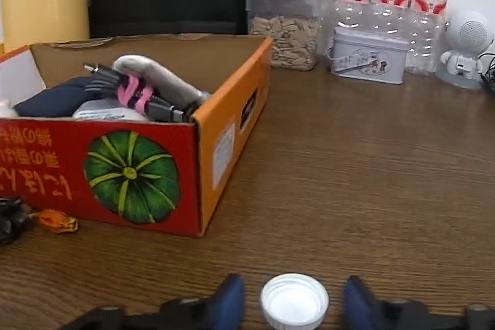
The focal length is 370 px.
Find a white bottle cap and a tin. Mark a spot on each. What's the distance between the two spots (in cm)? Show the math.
White bottle cap: at (294, 304), depth ≈ 14.9 cm
Tin: at (368, 56), depth ≈ 47.1 cm
Offset in the image plane ≈ 25.9 cm
Depth offset = 47.1 - 14.9 = 32.2 cm
Straight-line distance = √(offset in the image plane² + depth offset²) = √(25.9² + 32.2²) = 41.3 cm
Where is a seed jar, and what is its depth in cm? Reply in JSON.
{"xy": [285, 29], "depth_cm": 46.5}
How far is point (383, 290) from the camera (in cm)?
18.0
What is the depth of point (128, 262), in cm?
18.0
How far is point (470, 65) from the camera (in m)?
0.534
